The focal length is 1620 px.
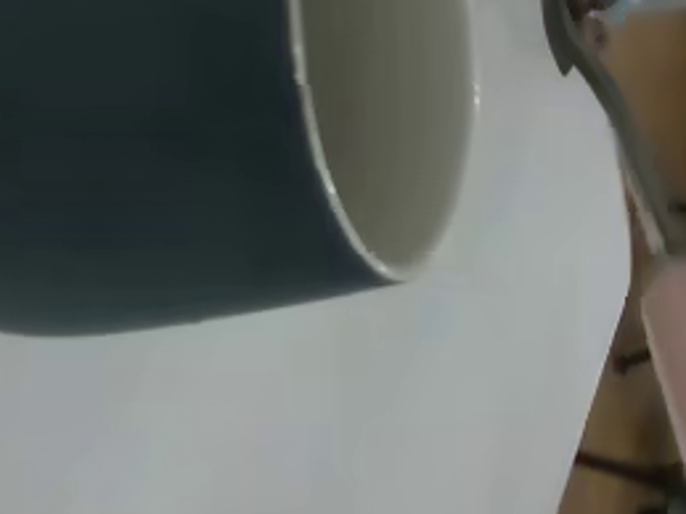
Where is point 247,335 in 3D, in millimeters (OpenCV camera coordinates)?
(-25, 20, 417)

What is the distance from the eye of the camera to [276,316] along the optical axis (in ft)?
1.424

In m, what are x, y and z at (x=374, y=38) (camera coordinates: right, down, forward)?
(0.006, -0.040, 0.297)

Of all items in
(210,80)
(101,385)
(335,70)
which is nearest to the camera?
(210,80)

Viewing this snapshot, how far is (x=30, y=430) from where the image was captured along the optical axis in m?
0.318

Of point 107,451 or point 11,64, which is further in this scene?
point 107,451

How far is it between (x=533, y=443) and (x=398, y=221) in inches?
15.97

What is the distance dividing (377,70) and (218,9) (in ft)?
0.255

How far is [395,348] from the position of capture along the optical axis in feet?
1.705

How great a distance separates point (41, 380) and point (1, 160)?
3.76 inches

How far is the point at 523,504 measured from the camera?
648mm

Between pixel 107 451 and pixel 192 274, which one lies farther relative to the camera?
pixel 107 451

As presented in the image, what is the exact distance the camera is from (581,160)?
2.522 ft

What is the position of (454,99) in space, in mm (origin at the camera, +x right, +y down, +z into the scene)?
(20, -29, 298)

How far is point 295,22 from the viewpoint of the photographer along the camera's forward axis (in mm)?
221

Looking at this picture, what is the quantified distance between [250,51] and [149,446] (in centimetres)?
16.3

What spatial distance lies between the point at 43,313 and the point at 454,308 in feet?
1.086

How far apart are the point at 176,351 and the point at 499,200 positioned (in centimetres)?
28.2

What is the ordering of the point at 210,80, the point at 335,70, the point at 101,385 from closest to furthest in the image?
the point at 210,80
the point at 335,70
the point at 101,385

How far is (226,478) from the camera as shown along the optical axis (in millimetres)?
401

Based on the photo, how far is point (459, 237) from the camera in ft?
1.931

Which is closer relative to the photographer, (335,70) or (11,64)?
(11,64)

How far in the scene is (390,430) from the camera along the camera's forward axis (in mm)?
513
